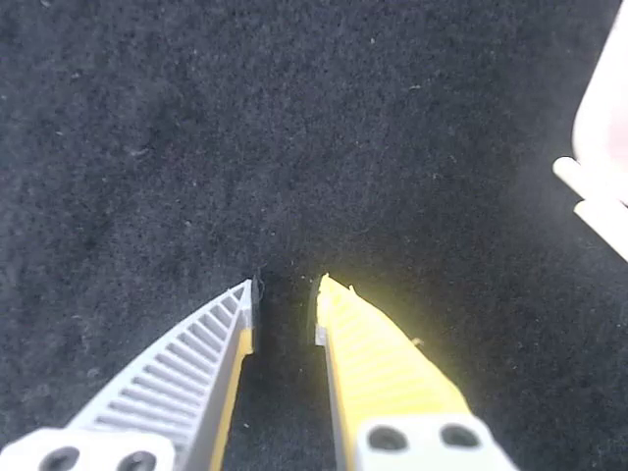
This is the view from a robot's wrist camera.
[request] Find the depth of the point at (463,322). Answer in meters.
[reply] 0.131
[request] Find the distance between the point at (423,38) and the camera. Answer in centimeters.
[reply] 12.6
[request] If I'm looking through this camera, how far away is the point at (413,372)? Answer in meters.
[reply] 0.088
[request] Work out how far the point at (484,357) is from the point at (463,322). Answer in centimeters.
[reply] 1.3
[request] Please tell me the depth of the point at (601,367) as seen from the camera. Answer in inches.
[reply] 5.4
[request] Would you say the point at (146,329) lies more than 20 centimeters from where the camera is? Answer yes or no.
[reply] No
